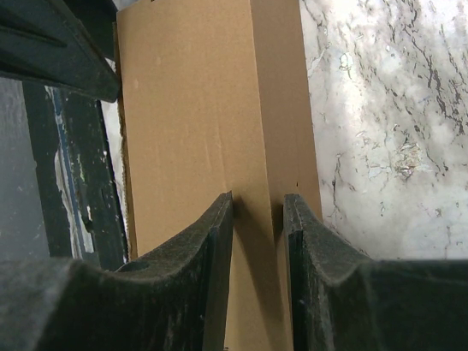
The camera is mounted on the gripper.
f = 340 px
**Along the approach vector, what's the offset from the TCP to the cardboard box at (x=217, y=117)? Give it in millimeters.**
About 30 mm along the axis.

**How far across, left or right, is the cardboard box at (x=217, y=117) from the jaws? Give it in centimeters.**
Estimate: 1.9 cm to the left.

